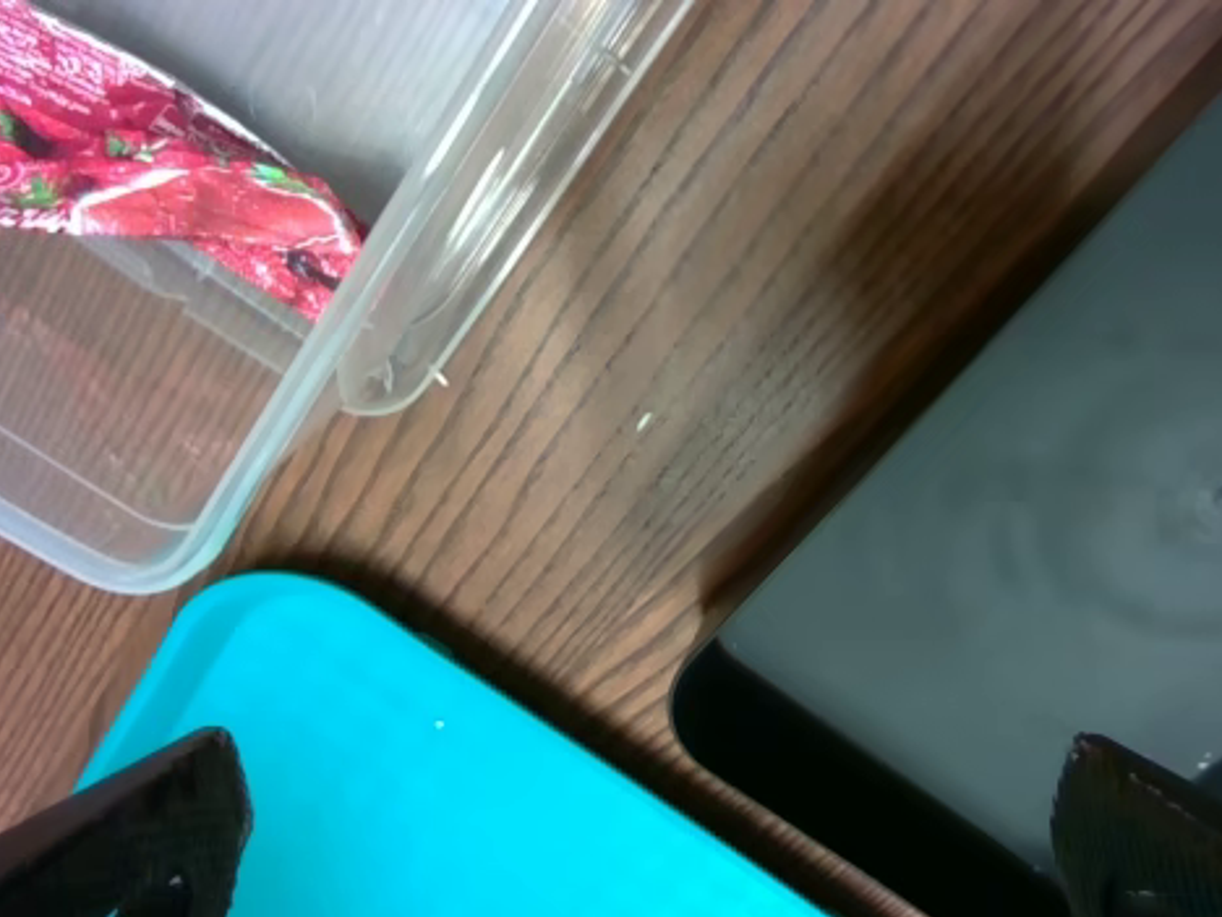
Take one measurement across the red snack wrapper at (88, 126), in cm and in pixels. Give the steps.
Real span ≈ 4.5 cm
Opposite edges: (56, 231), (111, 51)
Span in pixels = √((111 - 56)² + (231 - 51)²) = 188 px
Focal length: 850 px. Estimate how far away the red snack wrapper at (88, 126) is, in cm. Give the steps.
Distance = focal length · real span / span in pixels = 850 · 4.5 / 188 = 20.3 cm
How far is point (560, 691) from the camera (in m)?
0.277
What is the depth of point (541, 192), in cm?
21.7
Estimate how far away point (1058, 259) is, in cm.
20.5
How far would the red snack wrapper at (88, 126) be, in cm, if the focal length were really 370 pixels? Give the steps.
Distance = focal length · real span / span in pixels = 370 · 4.5 / 188 = 8.9 cm
